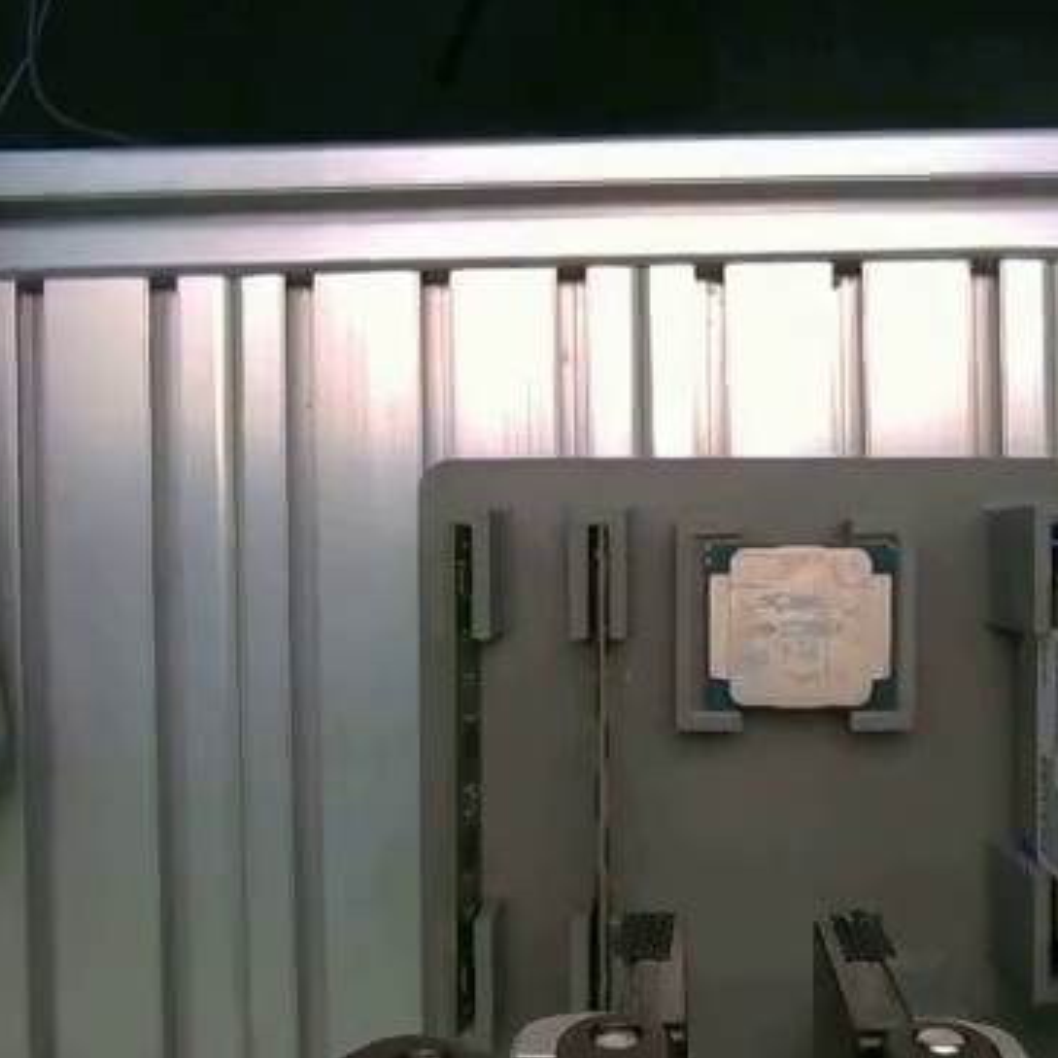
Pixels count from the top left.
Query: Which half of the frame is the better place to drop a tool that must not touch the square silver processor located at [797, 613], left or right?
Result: left
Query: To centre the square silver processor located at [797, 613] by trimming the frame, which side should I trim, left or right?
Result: left
